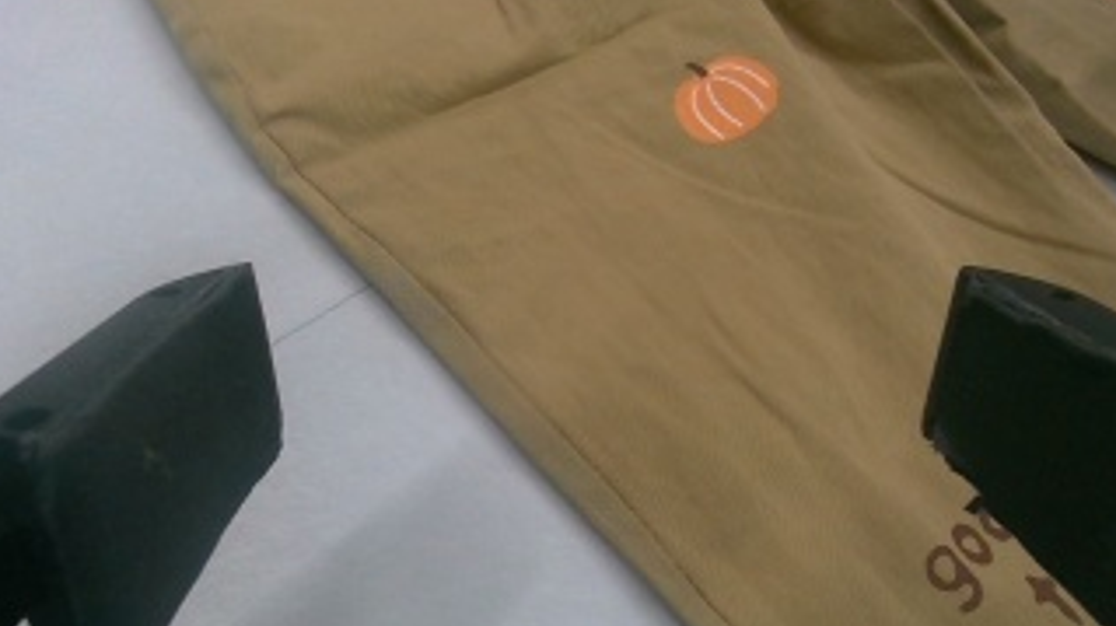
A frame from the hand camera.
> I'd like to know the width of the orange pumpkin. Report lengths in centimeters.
Around 2.6cm.
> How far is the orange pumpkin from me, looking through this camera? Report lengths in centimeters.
Around 19.2cm.
